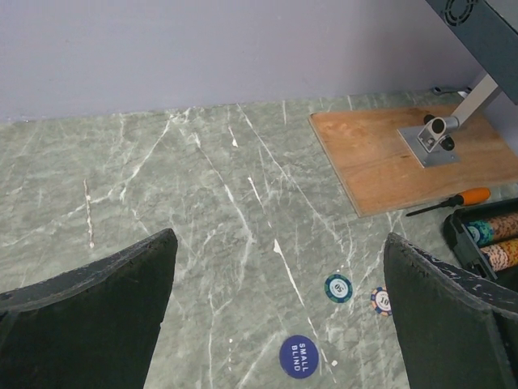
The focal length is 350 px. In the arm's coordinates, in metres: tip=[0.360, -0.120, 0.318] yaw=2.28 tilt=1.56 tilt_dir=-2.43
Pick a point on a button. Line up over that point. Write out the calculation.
Button: at (299, 355)
Going straight down, the gripper lands at: (216, 379)
Error right in the picture ≈ 0.094 m
Error up in the picture ≈ 0.031 m
Picture right, in the arm's axes = (cos(yaw), sin(yaw)) = (cos(2.28), sin(2.28)) = (-0.651, 0.759)
Picture up, in the arm's axes = (-sin(yaw), cos(yaw)) = (-0.759, -0.651)
Move = error right × picture right + error up × picture up = 0.094 × (-0.651, 0.759) + 0.031 × (-0.759, -0.651) = (-0.085, 0.051) m
Goal = tip + move = (0.360, -0.120) + (-0.085, 0.051) = (0.275, -0.069) m
Distance to move = √((-0.085)² + 0.051²) = 0.099 m
Lined up before moving (within 0.02 m)? 0.099 ≥ 0.02, so no
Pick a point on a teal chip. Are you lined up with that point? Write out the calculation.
Teal chip: at (339, 287)
Going straight down, the gripper lands at: (216, 379)
Error right in the picture ≈ 0.148 m
Error up in the picture ≈ 0.122 m
Picture right, in the arm's axes = (cos(yaw), sin(yaw)) = (cos(2.28), sin(2.28)) = (-0.651, 0.759)
Picture up, in the arm's axes = (-sin(yaw), cos(yaw)) = (-0.759, -0.651)
Move = error right × picture right + error up × picture up = 0.148 × (-0.651, 0.759) + 0.122 × (-0.759, -0.651) = (-0.189, 0.033) m
Goal = tip + move = (0.360, -0.120) + (-0.189, 0.033) = (0.171, -0.087) m
Distance to move = √((-0.189)² + 0.033²) = 0.192 m
Lined up (within 0.02 m)? 0.192 ≥ 0.02, so no
